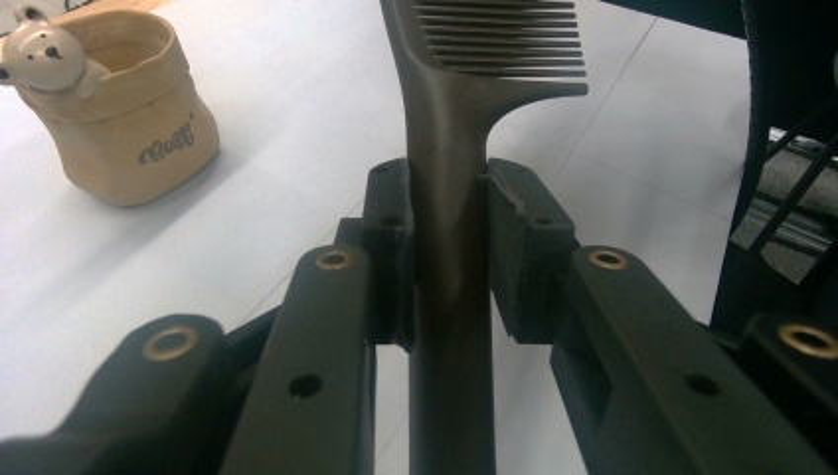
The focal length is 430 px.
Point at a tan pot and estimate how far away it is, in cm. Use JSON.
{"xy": [135, 133], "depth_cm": 22.0}
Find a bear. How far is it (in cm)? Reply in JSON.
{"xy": [48, 66], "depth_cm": 17.7}
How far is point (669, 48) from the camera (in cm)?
39.6
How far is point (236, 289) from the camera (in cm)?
22.3
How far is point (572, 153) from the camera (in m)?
0.301
